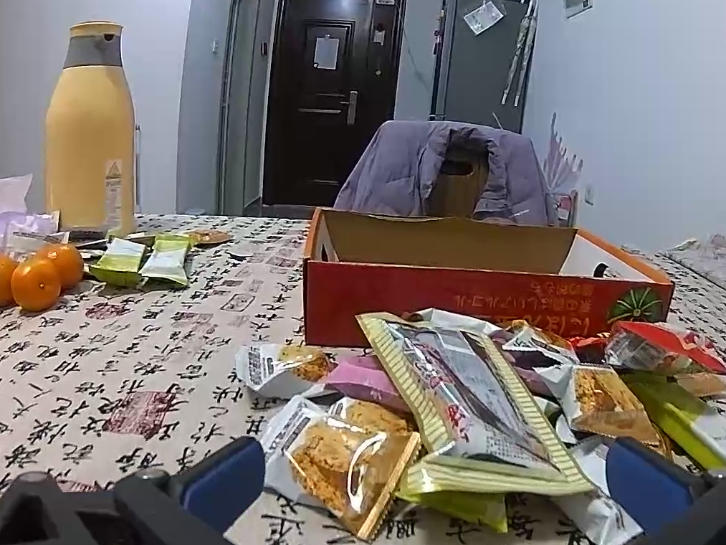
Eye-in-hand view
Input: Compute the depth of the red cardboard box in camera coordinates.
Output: 0.439m
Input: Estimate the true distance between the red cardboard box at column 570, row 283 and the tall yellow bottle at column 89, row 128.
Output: 0.622m
